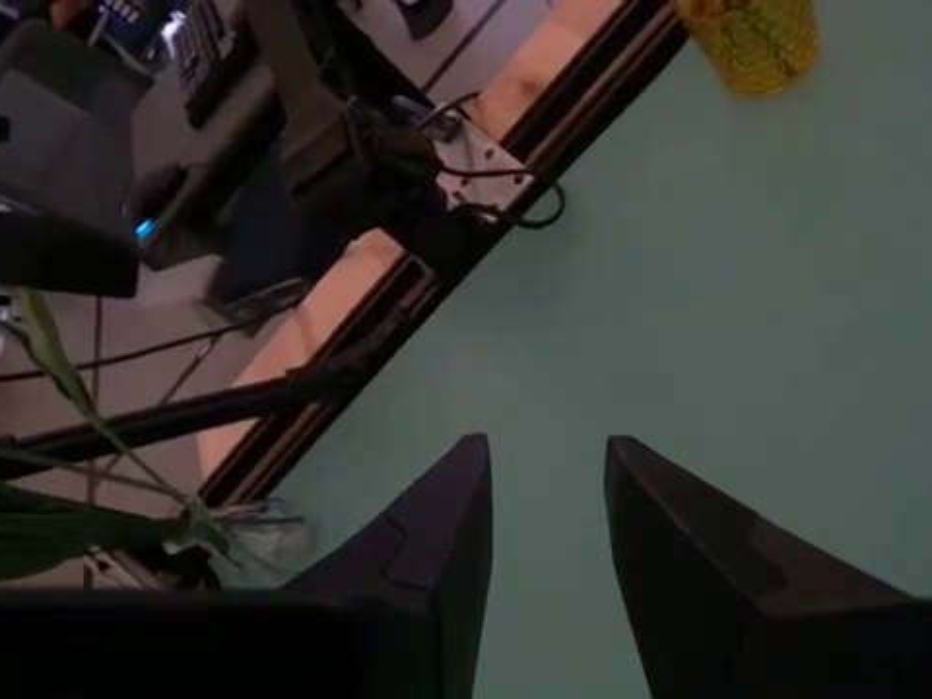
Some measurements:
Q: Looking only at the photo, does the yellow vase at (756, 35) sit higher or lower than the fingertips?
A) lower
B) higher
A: B)
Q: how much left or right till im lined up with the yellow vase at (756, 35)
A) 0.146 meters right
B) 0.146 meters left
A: A)
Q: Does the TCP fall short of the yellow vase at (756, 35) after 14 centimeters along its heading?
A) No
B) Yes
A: B)
